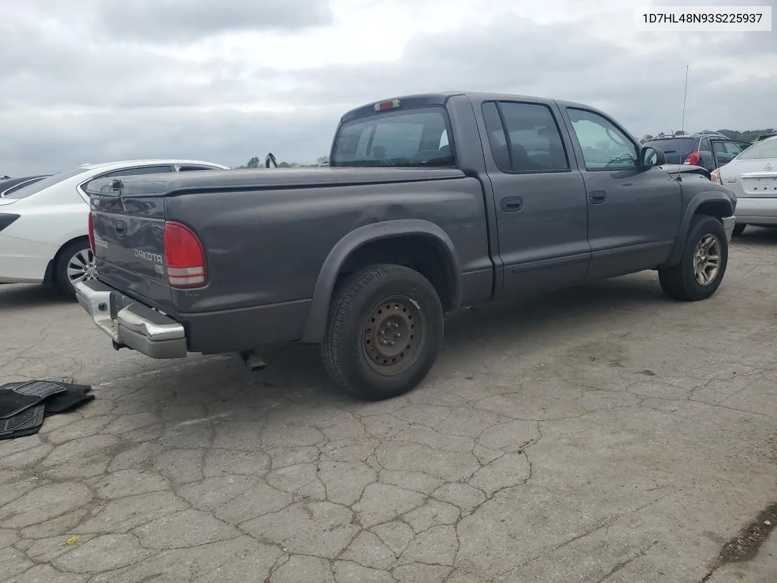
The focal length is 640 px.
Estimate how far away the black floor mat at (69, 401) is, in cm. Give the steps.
Edge pixels: (44, 413), (94, 396)
Actual span ≈ 34.0 cm
Apparent span = √((94 − 44)² + (413 − 396)²) = 53 px
Depth = focal length × actual span ÷ apparent span = 640 × 34.0 ÷ 53 = 410.6 cm
